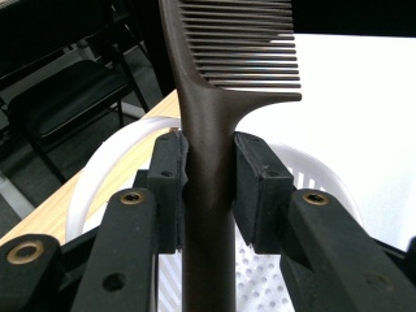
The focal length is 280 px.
**Question:** Compute the depth of the dark brown comb @ 208,130 in camera coordinates. (in cm)
**Answer:** 10.1

**Question:** The spot at 188,128 is how far from the camera? (in cm)
**Answer:** 10.3

**Question:** Please tell me the depth of the spot at 224,99 as seen from the camera. (in cm)
**Answer:** 10.2

**Question:** Which sits in front relative to the camera, the spot at 139,111 or the spot at 407,129?
**Answer:** spot at 407,129

**Question:** Please give distance of the spot at 241,181 from the dark brown comb @ 208,130. (in cm)
**Answer:** 2.1

**Question:** Please tell me the depth of the spot at 241,181 as seen from the camera. (in cm)
**Answer:** 9.5

**Question:** Guess how far the spot at 119,78 is from the lens. (in cm)
**Answer:** 102.3

